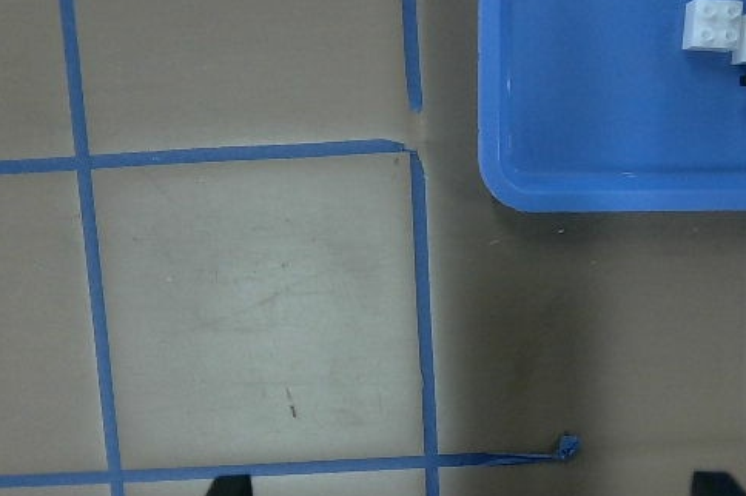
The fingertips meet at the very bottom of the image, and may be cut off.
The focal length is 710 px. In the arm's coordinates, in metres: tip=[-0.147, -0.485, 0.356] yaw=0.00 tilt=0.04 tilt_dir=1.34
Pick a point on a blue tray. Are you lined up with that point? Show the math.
Blue tray: pixel (603, 117)
Going straight down, the gripper lands at: (437, 263)
Offset right in the picture ~ 0.121 m
Offset up in the picture ~ 0.103 m
Picture right, in the arm's axes = (cos(yaw), sin(yaw)) = (cos(0.00), sin(0.00)) = (1.000, 0.000)
Picture up, in the arm's axes = (-sin(yaw), cos(yaw)) = (0.000, 1.000)
Move = offset right * picture right + offset up * picture up = 0.121 * (1.000, 0.000) + 0.103 * (0.000, 1.000) = (0.121, 0.103) m
New position = tip + move = (-0.147, -0.485) + (0.121, 0.103) = (-0.026, -0.382) m
Length of the move = sqrt(0.121**2 + 0.103**2) = 0.159 m
Lined up (within 0.02 m)? 0.159 >= 0.02, so no
